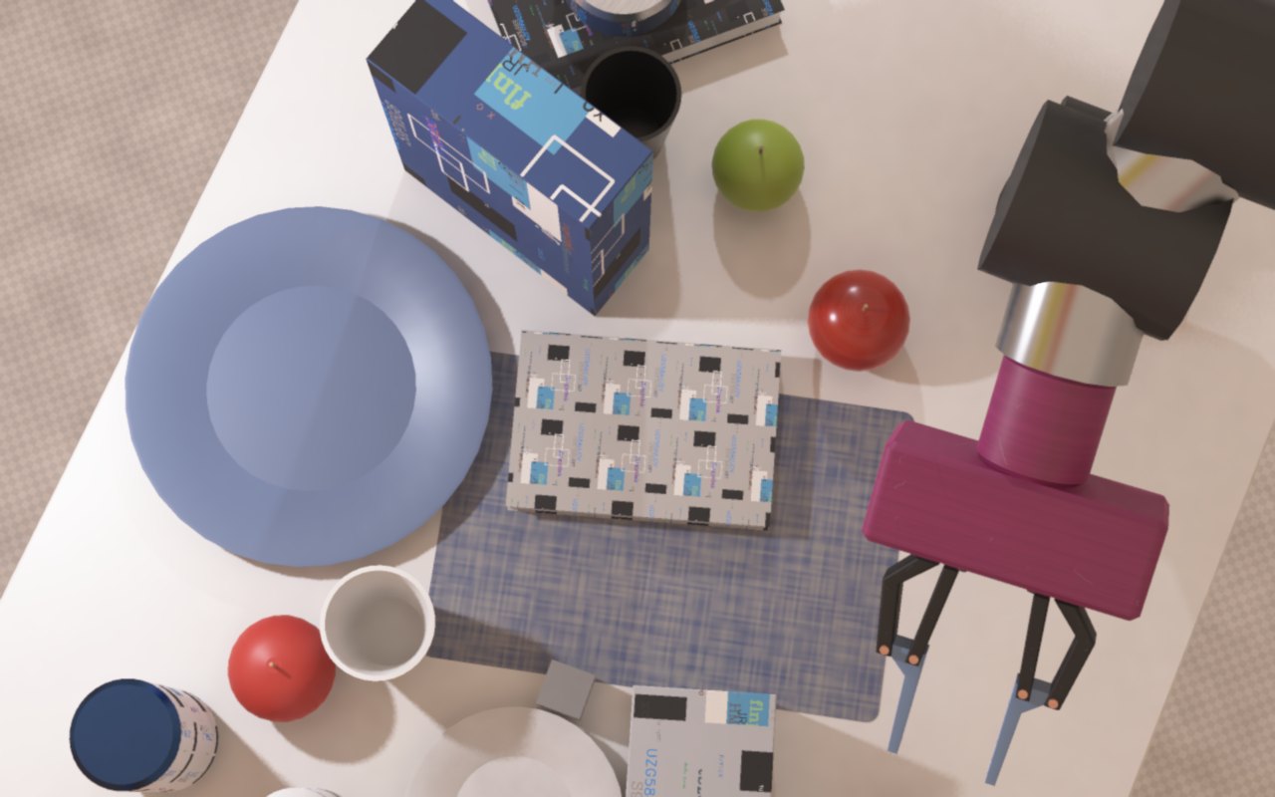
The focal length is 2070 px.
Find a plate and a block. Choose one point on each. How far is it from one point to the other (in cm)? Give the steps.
Plate: at (308, 386), depth ≈ 137.7 cm
Block: at (566, 689), depth ≈ 131.5 cm
Gap across the image ≈ 25.9 cm
Depth gap = 137.7 - 131.5 = 6.2 cm
Distance = sqrt(gap across the image^2 + depth gap^2) = sqrt(25.9^2 + 6.2^2) = 26.6 cm
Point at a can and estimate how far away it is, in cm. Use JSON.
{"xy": [142, 736], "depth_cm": 121.7}
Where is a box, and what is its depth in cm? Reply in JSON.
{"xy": [515, 149], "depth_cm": 118.6}
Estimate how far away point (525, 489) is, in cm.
134.9
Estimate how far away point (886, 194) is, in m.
1.41
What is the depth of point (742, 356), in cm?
136.6
